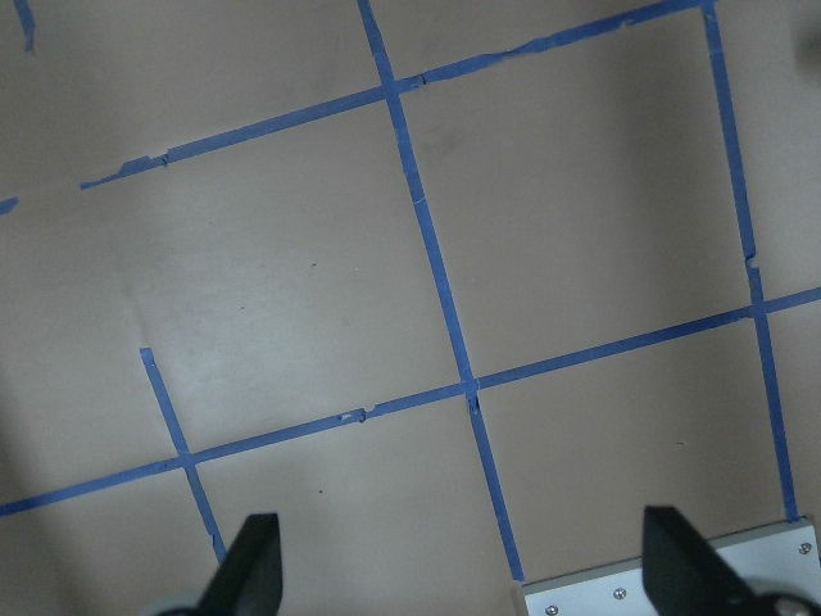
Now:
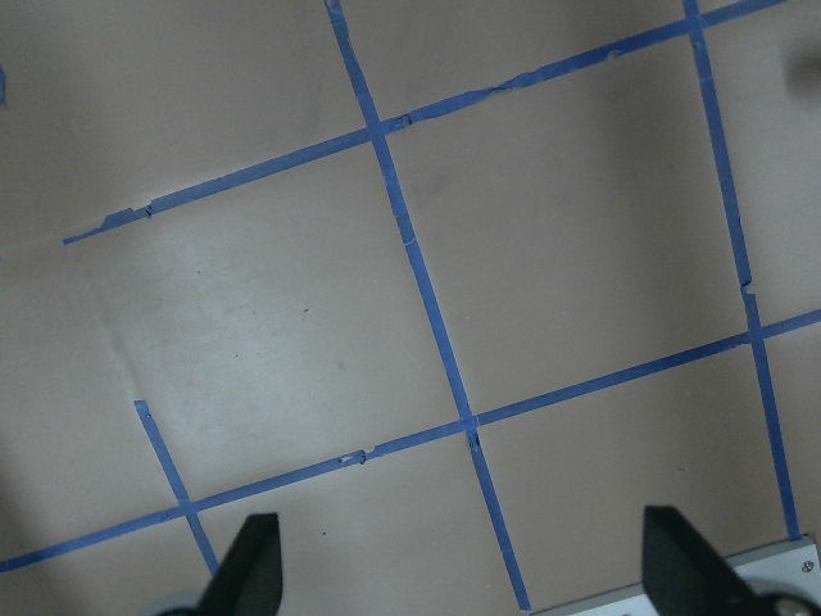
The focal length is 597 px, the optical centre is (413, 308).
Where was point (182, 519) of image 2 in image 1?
[180, 470]
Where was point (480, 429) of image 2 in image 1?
[480, 392]
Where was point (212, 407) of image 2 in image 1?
[216, 358]
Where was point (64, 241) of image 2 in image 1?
[82, 187]
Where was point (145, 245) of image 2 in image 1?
[160, 193]
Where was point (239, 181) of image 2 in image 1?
[254, 133]
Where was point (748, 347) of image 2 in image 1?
[750, 321]
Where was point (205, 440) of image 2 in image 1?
[208, 392]
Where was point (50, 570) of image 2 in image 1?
[46, 517]
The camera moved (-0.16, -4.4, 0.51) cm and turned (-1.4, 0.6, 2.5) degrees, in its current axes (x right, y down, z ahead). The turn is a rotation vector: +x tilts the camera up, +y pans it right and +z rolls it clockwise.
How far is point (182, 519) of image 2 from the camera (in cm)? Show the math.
Match in image 1: (180, 470)
Lens distortion: small
Without the rotation = (180, 470) rotated by (1.4, -0.6, -2.5) degrees = (181, 465)
Parallax in y = 465 - 519 = -54 px
Pixels from centre = 465 - 308 = 157 px
Depth = (focal length × move down - pixels from centre × move ahead) / parallax = (597 × (-4.4) - 157 × 0.51) / (-54) = (-2626.8 - 80.07) / (-54) = -2706.87 / (-54) = 50.1 cm
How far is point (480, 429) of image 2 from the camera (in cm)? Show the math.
Match in image 1: (480, 392)
Lens distortion: small
Without the rotation = (480, 392) rotated by (1.4, -0.6, -2.5) degrees = (477, 374)
Parallax in y = 374 - 429 = -55 px
Pixels from centre = 374 - 308 = 66 px
Depth = (focal length × move down - pixels from centre × move ahead) / parallax = (597 × (-4.4) - 66 × 0.51) / (-55) = (-2626.8 - 33.66) / (-55) = -2660.46 / (-55) = 48.4 cm
